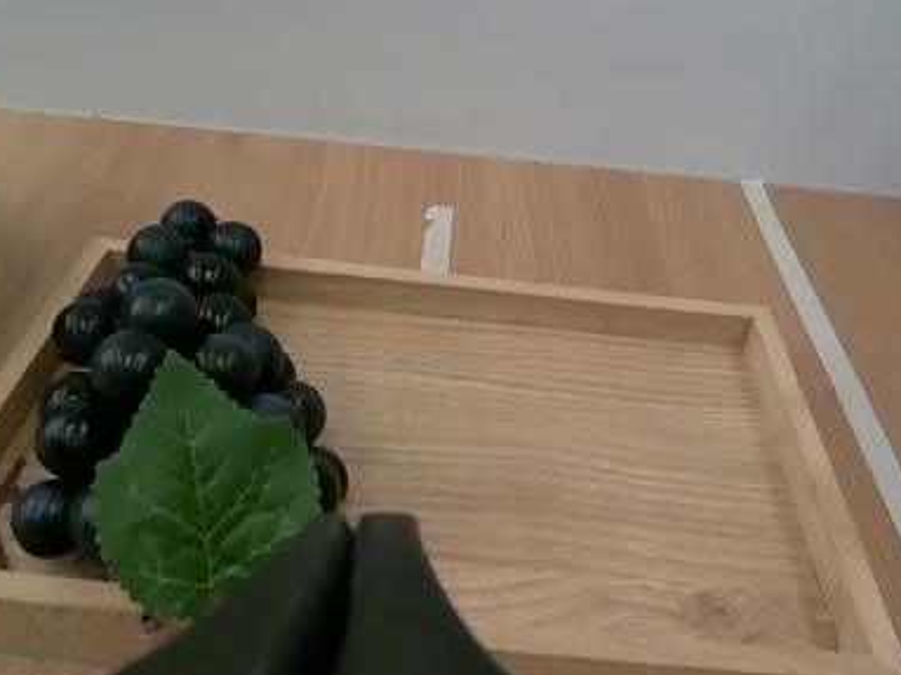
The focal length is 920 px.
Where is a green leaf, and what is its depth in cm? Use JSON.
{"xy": [196, 480], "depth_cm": 21.9}
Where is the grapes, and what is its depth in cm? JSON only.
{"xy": [156, 353], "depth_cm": 23.5}
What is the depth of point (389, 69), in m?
0.462
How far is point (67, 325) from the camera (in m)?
0.273
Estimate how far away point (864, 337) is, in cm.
38.3
